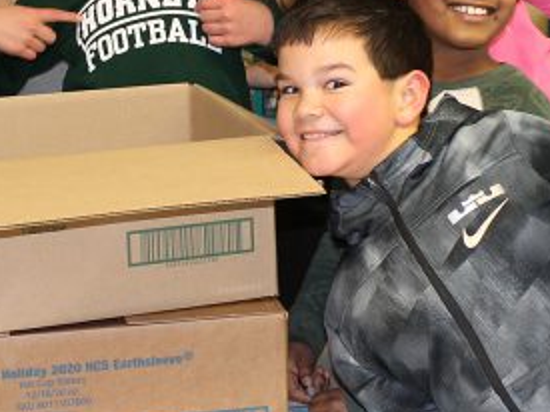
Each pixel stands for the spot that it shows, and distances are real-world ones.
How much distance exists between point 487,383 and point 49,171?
19.1 inches

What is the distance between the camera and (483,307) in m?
1.52

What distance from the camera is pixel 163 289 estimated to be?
4.88 ft

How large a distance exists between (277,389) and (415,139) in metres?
0.30

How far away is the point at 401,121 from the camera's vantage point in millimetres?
1600

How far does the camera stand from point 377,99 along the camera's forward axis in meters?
1.57

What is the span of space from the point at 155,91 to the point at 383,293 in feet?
1.47

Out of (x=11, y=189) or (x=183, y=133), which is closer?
(x=11, y=189)

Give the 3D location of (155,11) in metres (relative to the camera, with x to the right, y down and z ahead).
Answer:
(-0.17, -0.27, 2.08)

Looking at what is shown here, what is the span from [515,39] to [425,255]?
28.3 inches

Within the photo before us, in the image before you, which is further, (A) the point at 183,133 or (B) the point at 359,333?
(A) the point at 183,133

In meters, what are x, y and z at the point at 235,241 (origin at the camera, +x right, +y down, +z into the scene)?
(-0.04, 0.03, 1.50)

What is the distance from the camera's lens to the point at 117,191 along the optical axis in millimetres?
1399

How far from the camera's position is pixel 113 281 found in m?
1.47

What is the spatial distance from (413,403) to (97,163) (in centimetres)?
41

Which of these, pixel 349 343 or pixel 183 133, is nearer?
pixel 349 343

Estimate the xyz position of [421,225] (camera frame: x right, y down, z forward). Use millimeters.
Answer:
(150, 20, 1532)

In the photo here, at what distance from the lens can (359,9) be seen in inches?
62.9

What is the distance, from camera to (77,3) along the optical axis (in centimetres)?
212

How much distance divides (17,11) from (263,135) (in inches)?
22.4

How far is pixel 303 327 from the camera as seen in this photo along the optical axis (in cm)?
191
